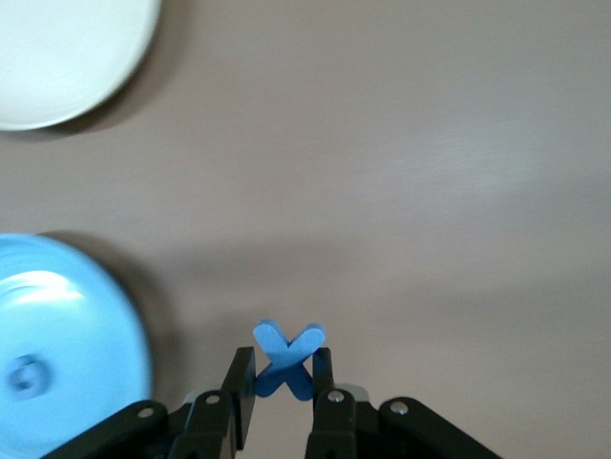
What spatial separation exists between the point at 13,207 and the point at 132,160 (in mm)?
104

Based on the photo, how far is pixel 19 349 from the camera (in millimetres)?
284

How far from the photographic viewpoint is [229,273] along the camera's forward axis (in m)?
0.275

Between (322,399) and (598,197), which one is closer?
(322,399)

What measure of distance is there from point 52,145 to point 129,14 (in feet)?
0.378

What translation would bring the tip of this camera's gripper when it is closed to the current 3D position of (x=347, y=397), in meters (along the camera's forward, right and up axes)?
(-0.047, 0.023, 0.007)

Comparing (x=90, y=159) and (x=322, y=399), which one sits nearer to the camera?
(x=322, y=399)

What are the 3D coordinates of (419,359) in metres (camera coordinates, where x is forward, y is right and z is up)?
(0.266, 0.081, -0.093)

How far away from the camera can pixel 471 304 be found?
263 millimetres

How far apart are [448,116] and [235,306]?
0.206 metres

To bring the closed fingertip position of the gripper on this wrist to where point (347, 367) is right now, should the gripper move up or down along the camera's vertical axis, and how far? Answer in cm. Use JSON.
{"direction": "down", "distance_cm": 4.0}

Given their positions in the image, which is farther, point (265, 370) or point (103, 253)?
point (103, 253)

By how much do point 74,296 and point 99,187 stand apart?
86 millimetres

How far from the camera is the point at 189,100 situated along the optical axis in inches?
10.78

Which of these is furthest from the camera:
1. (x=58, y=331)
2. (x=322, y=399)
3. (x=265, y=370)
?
(x=58, y=331)

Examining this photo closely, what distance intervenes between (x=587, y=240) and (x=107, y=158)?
0.356 m

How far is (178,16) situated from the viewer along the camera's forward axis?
272 millimetres

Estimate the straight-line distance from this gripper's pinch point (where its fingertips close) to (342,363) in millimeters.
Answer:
119

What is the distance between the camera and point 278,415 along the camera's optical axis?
27.5 cm

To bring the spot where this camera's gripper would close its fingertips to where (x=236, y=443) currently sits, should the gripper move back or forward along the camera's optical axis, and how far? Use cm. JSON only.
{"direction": "back", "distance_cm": 4.2}

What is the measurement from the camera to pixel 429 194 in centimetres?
26.3

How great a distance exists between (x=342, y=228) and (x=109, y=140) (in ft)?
0.620

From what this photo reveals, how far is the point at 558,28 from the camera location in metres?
0.253

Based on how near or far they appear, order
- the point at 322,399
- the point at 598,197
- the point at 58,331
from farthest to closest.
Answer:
the point at 58,331
the point at 598,197
the point at 322,399

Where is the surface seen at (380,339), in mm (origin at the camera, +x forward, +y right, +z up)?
(268, 53, -79)

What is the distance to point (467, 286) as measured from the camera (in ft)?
0.863

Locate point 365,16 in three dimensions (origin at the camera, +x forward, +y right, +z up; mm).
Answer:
(262, 41, 153)
